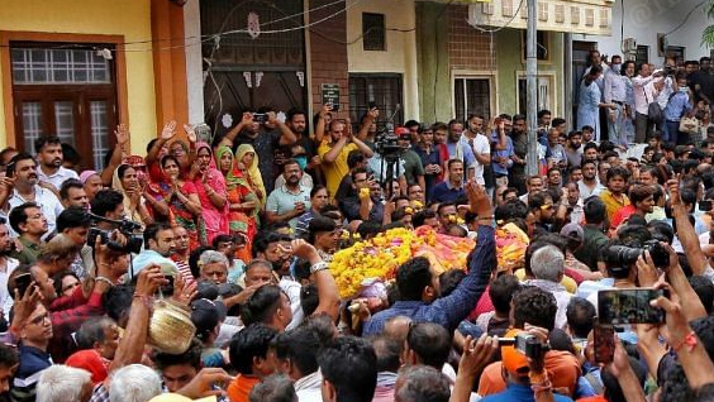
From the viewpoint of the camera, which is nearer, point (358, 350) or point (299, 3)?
point (358, 350)

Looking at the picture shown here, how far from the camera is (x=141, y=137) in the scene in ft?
36.9

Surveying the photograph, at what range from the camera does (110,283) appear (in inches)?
245

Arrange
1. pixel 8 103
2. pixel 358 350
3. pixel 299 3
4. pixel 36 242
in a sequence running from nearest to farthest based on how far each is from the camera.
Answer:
1. pixel 358 350
2. pixel 36 242
3. pixel 8 103
4. pixel 299 3

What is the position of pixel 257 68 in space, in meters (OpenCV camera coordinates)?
(-1.17, -1.56, 12.54)

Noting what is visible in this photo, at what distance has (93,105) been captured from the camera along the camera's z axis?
10.8 metres

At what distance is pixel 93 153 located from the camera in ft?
35.6

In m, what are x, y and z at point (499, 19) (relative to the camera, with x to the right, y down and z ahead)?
(2.06, -2.63, 15.44)

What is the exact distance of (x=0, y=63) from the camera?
988 cm

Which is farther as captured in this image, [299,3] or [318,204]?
[299,3]

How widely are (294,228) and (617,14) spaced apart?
12226mm

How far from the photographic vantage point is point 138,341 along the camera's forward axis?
4.66 metres

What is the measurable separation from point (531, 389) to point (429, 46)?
11.7m

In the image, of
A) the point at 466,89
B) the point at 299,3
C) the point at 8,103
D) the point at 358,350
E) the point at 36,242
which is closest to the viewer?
the point at 358,350

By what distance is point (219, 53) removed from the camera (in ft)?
39.5

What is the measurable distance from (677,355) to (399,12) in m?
11.6

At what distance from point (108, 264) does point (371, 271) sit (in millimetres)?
1678

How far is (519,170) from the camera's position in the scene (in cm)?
1436

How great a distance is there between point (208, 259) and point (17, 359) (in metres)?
2.91

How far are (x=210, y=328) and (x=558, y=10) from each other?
12769 mm

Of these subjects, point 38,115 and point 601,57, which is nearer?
point 38,115

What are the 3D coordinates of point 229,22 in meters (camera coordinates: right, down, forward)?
(-1.45, -2.04, 12.14)

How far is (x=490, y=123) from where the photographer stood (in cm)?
1542
